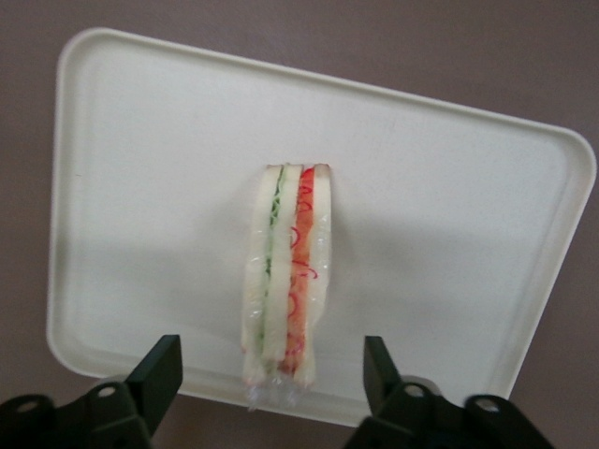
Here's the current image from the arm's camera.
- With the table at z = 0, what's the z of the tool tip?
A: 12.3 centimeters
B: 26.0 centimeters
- A: 12.3 centimeters
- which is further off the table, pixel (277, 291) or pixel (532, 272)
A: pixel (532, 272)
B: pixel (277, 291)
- B: pixel (277, 291)
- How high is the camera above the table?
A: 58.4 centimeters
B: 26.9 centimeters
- B: 26.9 centimeters
